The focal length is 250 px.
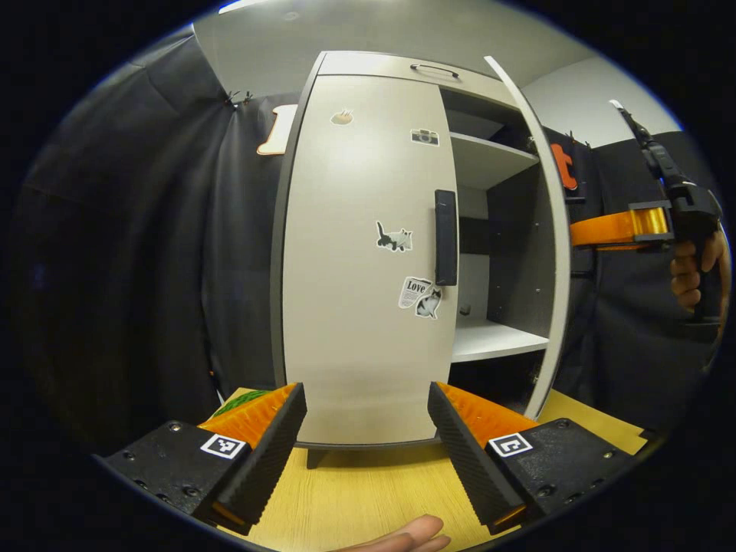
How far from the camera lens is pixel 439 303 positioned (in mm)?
333

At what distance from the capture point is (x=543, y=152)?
343mm

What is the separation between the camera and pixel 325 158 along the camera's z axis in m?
0.31

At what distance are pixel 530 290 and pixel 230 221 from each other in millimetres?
887

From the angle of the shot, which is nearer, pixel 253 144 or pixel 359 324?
pixel 359 324

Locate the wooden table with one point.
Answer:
(351, 506)

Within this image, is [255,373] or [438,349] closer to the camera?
[438,349]

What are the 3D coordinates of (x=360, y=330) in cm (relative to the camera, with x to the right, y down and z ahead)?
(-1.0, 8.3, 32.3)

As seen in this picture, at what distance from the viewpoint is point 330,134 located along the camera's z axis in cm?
31.4

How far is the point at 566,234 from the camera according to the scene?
331 mm

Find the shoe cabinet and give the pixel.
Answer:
(366, 69)

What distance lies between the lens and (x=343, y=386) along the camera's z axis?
1.054ft

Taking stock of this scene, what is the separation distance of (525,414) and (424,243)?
19.39 inches

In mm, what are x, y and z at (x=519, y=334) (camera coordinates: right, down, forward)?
(339, 147, 459)

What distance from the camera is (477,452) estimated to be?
0.06m

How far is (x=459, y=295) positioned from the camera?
2.132 ft

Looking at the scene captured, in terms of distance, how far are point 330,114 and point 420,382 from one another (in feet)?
1.64

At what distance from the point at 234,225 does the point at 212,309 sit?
0.33 meters

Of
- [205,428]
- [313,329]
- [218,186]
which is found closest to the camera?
[205,428]
